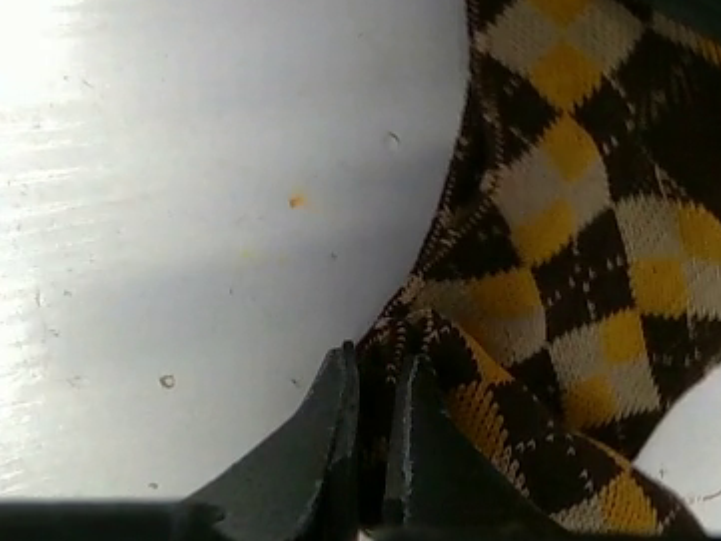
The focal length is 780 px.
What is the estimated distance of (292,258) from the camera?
15.5 cm

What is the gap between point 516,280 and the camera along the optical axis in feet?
0.540

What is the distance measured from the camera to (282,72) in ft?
0.475

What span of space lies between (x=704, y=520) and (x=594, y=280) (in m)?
0.084

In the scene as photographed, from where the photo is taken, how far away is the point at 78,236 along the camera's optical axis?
145 mm

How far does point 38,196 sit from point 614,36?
0.112 meters

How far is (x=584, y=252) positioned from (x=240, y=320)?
0.073 meters

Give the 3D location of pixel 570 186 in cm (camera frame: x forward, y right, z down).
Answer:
(16.0, 4.4, -1.7)

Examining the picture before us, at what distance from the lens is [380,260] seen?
0.523ft

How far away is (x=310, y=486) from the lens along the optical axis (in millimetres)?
85

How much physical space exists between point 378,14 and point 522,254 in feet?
0.185

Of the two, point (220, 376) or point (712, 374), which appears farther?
point (712, 374)

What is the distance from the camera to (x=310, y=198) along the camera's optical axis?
0.153 meters

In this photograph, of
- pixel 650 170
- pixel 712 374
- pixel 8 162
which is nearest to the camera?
pixel 8 162

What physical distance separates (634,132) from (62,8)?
110 millimetres

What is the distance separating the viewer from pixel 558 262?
165mm

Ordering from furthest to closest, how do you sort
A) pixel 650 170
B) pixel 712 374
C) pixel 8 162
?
1. pixel 712 374
2. pixel 650 170
3. pixel 8 162

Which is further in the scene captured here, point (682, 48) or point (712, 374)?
point (712, 374)

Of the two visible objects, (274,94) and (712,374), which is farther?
(712,374)

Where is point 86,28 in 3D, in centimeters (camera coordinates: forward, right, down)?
(13.6, -4.6, -4.1)

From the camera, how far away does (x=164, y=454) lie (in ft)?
0.528

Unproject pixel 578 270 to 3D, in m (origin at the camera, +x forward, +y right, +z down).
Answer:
(0.166, 0.047, 0.000)
